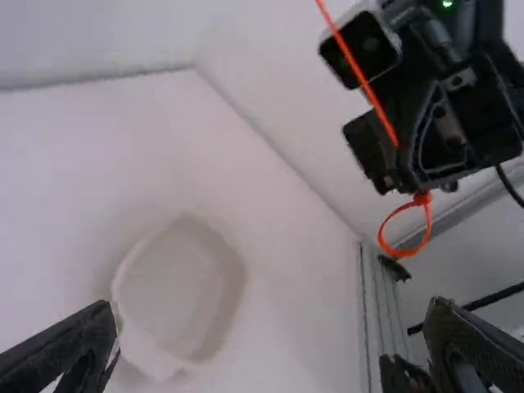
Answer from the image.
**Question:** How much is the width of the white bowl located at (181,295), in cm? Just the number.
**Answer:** 14.2

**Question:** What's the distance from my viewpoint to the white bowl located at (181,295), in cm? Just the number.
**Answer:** 38.6

